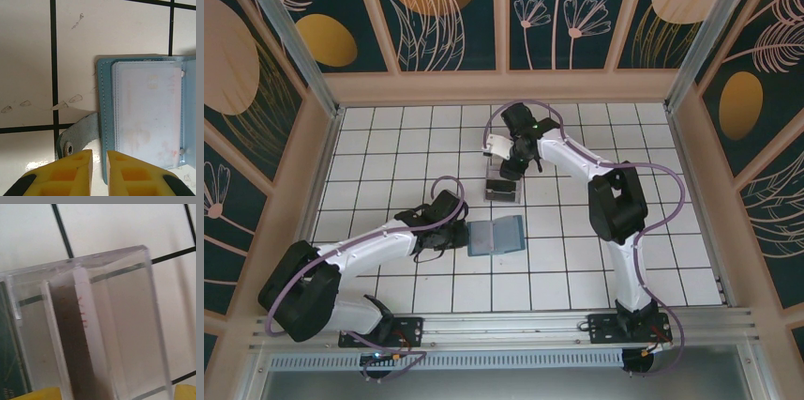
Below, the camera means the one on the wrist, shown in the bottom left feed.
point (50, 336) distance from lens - 15.2 cm
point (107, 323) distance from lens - 16.7 cm
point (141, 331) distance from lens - 17.1 cm
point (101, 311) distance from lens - 16.6 cm
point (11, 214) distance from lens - 15.7 cm
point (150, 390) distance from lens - 17.3 cm
